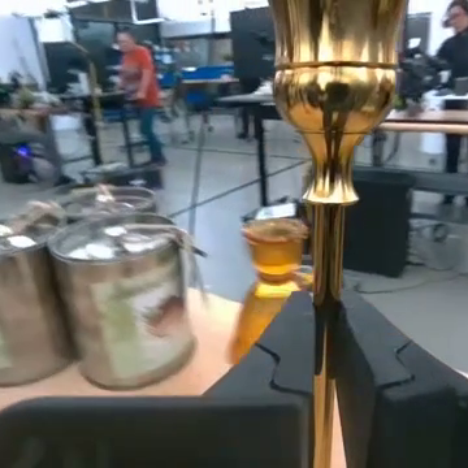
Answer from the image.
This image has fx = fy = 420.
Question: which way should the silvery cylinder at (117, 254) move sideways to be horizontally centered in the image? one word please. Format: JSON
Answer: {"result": "right"}

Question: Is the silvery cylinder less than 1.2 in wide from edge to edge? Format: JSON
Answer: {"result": false}

